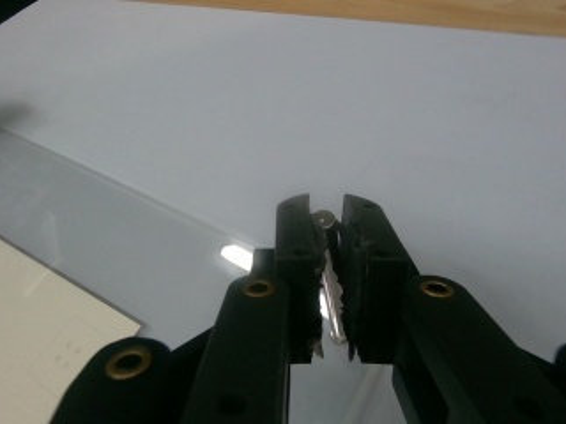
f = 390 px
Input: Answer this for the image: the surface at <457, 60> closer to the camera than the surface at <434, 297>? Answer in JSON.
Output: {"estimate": false}
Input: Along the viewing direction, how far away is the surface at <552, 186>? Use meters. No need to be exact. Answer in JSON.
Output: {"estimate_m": 0.16}
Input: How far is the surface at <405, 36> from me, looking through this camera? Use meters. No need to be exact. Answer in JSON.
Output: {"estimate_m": 0.25}
